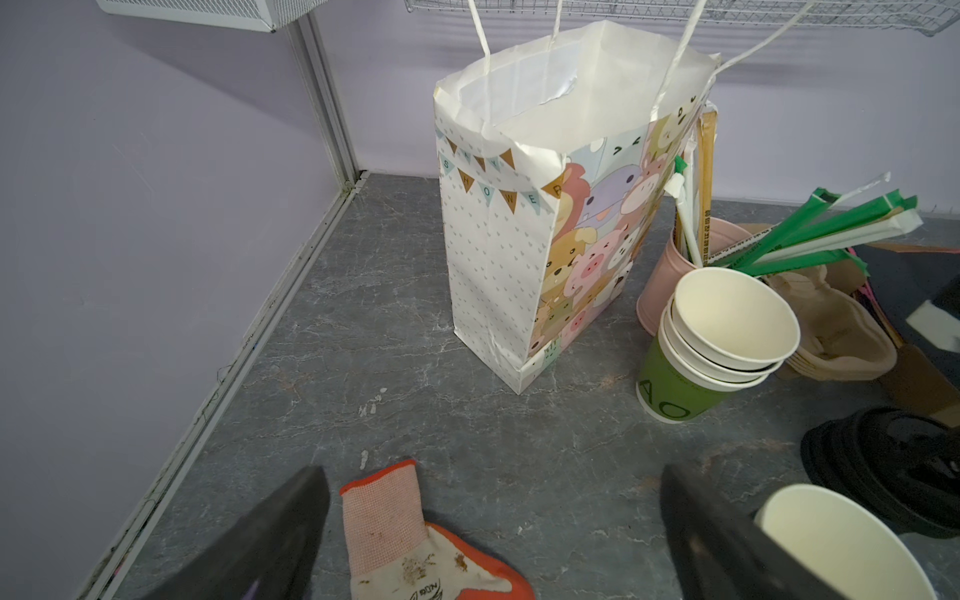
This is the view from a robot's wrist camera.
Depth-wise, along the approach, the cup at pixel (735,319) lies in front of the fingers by 19 centimetres.
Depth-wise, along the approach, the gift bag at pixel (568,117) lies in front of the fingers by 34 centimetres.
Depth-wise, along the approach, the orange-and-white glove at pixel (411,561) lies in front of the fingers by 9 centimetres.
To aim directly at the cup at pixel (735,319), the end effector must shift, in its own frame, down.
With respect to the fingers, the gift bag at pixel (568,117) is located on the right.
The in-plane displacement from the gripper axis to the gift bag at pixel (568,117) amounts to 9 centimetres to the right and 8 centimetres up.
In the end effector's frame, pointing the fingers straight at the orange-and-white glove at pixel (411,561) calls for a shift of 6 centimetres to the left and 21 centimetres down.
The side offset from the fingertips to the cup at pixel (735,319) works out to 21 centimetres to the right.
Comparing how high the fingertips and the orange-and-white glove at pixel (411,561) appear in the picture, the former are higher.
